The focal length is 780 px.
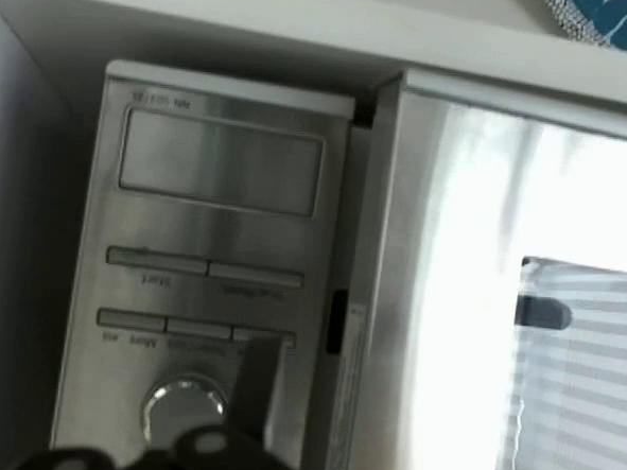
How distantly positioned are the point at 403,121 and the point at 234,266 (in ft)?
0.26

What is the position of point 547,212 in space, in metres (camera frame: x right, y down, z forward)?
(0.080, -0.008, 0.264)

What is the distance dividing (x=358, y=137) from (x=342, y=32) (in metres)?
0.04

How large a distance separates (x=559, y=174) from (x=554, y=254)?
0.091 ft

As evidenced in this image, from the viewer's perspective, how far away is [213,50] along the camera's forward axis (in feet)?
0.95

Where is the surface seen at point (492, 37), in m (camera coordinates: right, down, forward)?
(0.065, -0.071, 0.283)

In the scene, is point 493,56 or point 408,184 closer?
point 408,184

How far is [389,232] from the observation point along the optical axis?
0.823ft

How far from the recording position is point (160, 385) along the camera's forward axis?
26.5 cm

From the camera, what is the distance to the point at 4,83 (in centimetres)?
29.7

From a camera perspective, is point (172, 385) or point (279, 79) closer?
point (172, 385)

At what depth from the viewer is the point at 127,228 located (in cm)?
27.1

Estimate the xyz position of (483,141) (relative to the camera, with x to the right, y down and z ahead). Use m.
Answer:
(0.055, -0.030, 0.253)

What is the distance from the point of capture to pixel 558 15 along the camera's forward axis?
2.062ft

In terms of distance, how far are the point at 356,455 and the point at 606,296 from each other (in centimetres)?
12.9

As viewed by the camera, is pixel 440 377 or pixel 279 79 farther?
pixel 279 79

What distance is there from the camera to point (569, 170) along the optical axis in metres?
0.26

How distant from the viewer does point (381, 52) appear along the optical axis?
0.906 ft

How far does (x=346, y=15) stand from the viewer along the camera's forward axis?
10.81 inches

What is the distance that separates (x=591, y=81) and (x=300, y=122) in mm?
109
